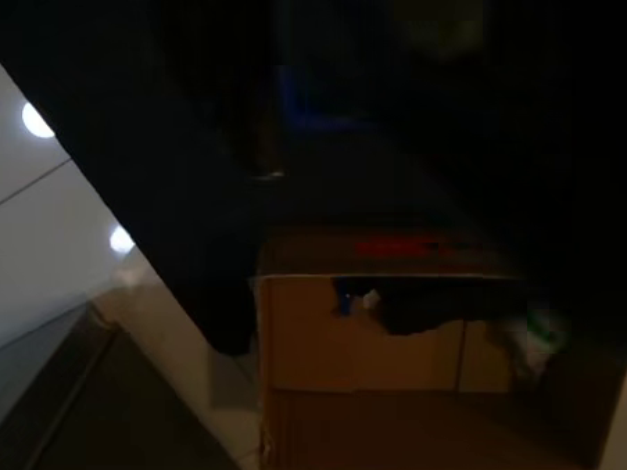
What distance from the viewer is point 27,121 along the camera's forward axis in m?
0.638

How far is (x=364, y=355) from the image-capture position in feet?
2.515

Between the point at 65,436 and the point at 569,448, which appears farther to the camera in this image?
the point at 569,448

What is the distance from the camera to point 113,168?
65.4 cm

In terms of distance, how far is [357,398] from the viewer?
778mm

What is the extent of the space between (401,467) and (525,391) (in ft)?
0.786

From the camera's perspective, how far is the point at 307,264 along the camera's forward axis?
0.576 metres

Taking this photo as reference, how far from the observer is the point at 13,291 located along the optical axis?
2.311ft

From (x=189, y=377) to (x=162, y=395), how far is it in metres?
0.049

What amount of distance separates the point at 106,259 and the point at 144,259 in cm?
4.9

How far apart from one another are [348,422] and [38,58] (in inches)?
23.08

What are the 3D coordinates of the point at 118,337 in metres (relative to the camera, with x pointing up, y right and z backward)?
(-0.131, -0.249, -0.700)

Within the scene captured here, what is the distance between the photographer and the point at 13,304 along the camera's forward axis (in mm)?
711

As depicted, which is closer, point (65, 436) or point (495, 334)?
point (65, 436)

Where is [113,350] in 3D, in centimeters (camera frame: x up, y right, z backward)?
(-14.2, -24.7, -67.4)

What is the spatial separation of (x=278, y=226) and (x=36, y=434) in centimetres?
33.4

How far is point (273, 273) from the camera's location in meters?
0.550

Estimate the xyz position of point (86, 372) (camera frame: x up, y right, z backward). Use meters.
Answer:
(-0.152, -0.252, -0.606)

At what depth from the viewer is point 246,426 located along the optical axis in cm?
80.3

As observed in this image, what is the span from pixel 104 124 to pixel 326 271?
12.37 inches
